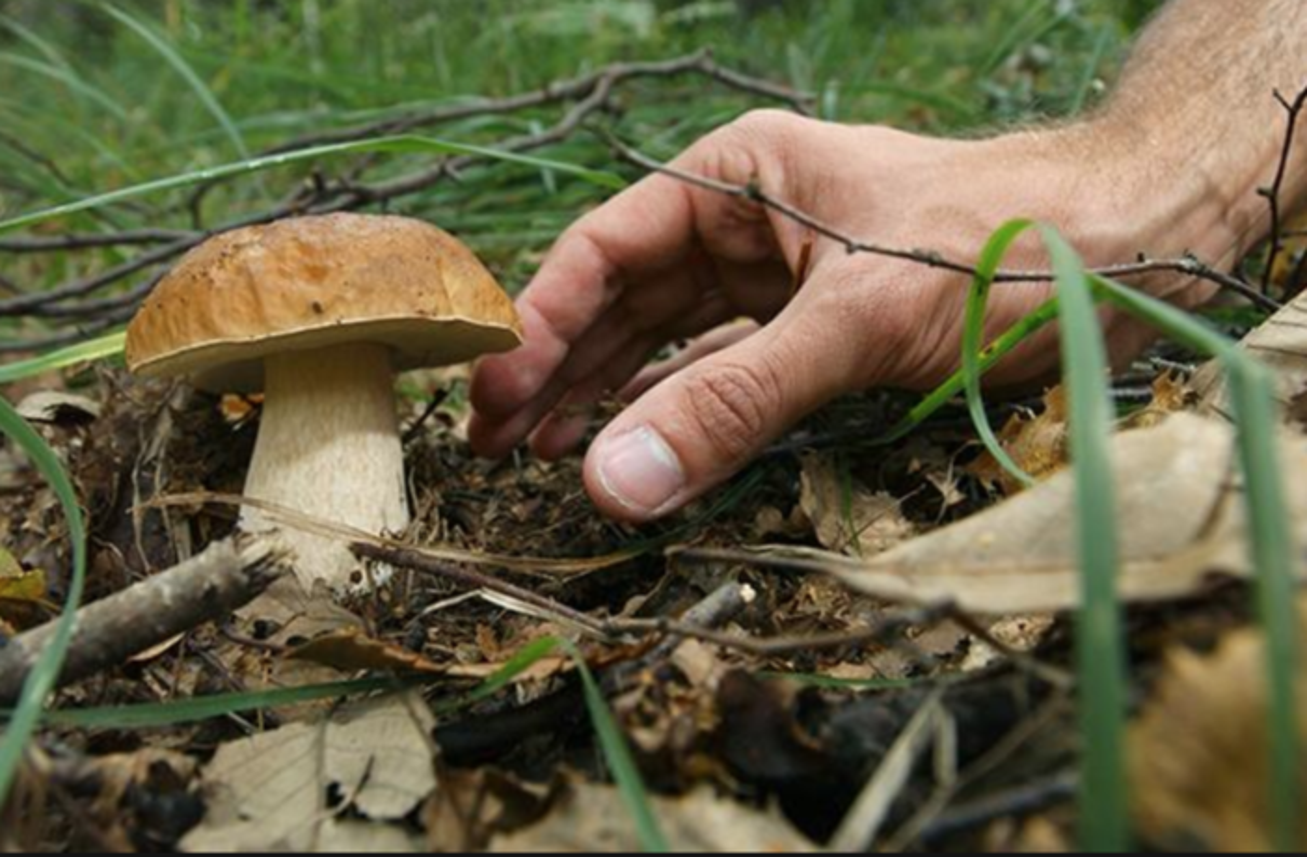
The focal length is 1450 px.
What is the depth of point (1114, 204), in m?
0.438
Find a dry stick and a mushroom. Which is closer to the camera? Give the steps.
Dry stick: pixel (929, 258), depth ≈ 34.4 cm
Mushroom: pixel (321, 356), depth ≈ 42.1 cm
Comparison: 34.4 < 42.1
Closer: dry stick
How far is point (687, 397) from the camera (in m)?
0.396
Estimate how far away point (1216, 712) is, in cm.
21.4
